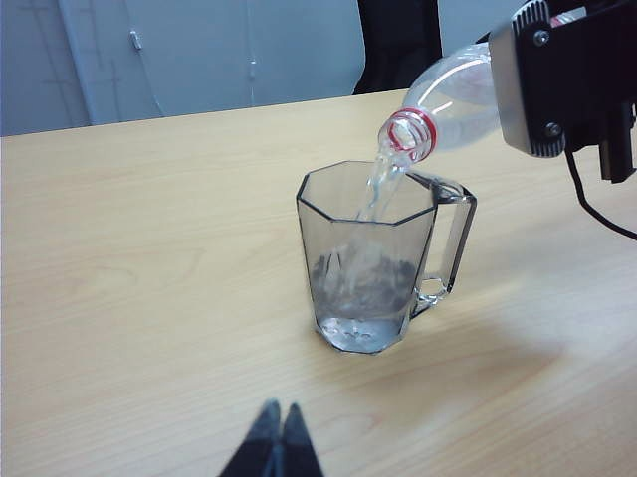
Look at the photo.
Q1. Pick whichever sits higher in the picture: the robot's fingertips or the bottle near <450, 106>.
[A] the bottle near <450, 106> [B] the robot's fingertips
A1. [A] the bottle near <450, 106>

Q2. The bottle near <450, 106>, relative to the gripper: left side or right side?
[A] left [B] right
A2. [B] right

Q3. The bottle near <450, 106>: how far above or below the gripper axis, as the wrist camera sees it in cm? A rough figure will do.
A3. 2 cm up

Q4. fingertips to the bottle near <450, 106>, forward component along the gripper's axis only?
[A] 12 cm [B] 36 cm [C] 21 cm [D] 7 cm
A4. [C] 21 cm

